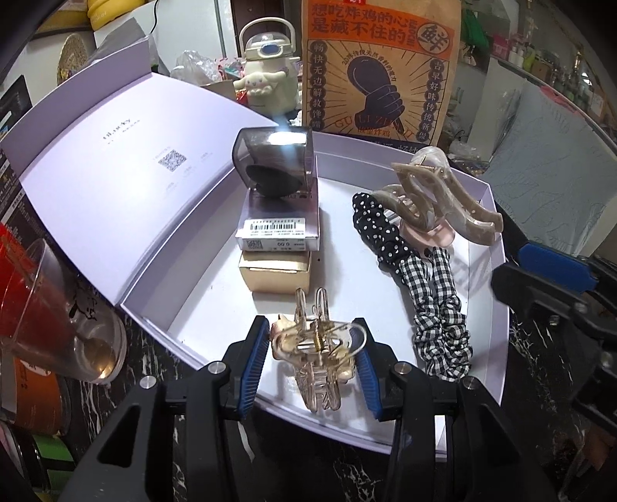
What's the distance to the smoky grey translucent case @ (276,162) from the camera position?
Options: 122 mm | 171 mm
122 mm

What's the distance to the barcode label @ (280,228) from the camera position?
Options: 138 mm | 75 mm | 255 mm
138 mm

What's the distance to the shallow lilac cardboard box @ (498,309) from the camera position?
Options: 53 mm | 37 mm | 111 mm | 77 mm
111 mm

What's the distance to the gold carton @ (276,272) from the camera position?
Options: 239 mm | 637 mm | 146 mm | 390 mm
146 mm

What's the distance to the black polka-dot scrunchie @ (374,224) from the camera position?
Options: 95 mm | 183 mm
183 mm

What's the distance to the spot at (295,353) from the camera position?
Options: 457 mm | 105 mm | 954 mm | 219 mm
105 mm

